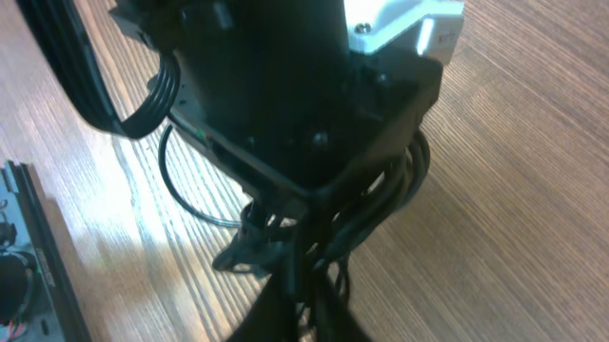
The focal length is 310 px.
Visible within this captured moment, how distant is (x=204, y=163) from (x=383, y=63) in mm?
242

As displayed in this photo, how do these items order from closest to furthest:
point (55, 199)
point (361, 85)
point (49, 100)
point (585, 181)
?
point (361, 85), point (585, 181), point (55, 199), point (49, 100)

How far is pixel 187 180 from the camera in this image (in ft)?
1.022

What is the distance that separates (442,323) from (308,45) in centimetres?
23.7

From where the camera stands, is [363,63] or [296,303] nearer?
[296,303]

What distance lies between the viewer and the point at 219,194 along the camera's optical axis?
0.300m

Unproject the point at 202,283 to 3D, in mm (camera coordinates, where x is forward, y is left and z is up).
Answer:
(284, 92, -105)

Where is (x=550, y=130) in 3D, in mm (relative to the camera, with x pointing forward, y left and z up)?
(242, -198, 32)

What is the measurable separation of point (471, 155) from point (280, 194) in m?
0.214

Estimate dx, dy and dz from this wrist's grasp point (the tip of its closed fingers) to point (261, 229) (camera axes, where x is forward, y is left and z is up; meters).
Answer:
(0.010, 0.013, 0.015)

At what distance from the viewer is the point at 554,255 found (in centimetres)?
22.4

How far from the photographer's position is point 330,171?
0.083 metres

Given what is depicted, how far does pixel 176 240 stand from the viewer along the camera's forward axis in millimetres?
300

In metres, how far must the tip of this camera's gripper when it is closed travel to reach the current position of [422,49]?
0.108

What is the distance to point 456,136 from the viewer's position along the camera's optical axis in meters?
0.259

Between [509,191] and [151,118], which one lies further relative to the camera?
[509,191]

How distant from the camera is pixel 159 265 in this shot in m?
0.299

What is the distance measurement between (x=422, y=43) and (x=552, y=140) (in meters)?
0.186

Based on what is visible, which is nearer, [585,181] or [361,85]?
[361,85]

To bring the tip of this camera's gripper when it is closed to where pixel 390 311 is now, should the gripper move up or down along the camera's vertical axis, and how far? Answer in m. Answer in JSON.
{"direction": "down", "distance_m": 0.076}

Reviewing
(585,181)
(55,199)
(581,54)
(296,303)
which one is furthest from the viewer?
(55,199)

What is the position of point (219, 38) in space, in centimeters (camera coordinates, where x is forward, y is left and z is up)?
(7.3, 2.0, 3.2)

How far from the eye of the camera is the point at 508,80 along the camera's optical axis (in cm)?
25.8

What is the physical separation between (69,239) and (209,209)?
0.558 ft

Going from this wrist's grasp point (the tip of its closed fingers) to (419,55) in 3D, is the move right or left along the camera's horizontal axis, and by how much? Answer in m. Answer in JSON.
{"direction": "right", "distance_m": 0.041}

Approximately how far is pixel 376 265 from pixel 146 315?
0.221 metres

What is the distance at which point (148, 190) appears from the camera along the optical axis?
320 millimetres
